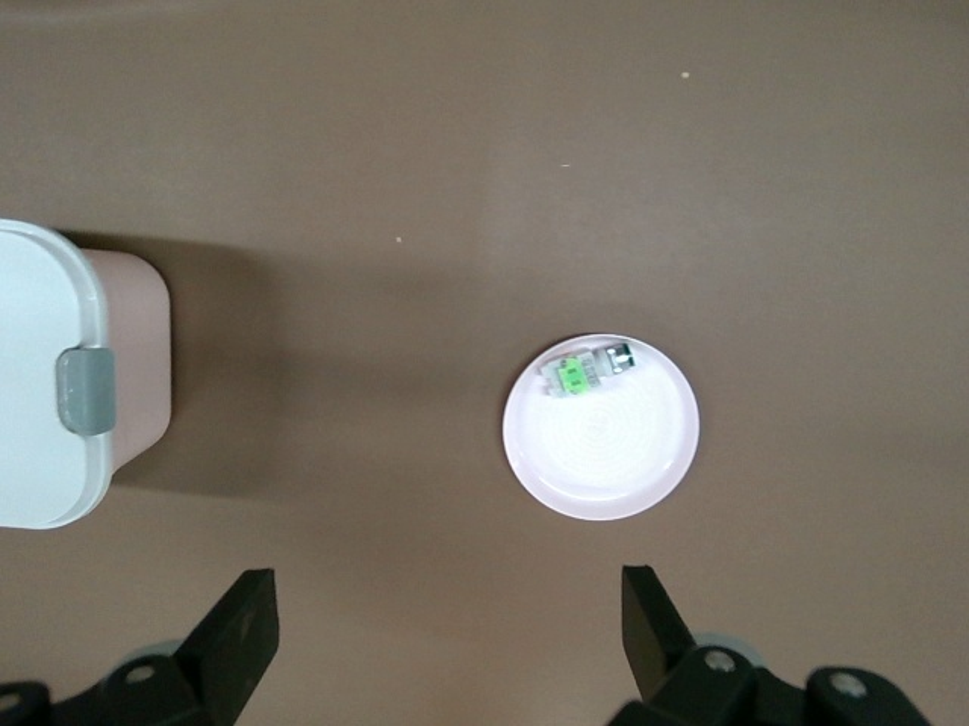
How far ahead of the fingertips, along the approach axis, is the plate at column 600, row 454 in centimeters? Don't use digits.

forty-one centimetres

I need to line up with the plate. How far sideways in centimeters? Don't use digits.

right by thirteen centimetres

